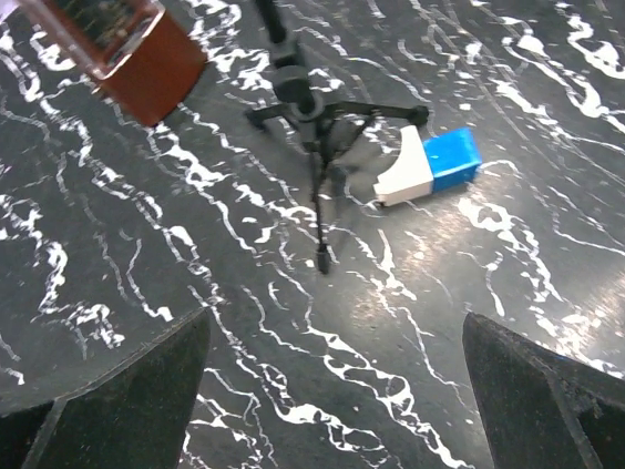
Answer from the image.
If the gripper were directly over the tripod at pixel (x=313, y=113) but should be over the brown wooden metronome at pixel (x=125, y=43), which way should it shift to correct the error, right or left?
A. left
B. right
A

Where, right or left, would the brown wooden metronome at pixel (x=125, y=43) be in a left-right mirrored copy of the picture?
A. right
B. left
A

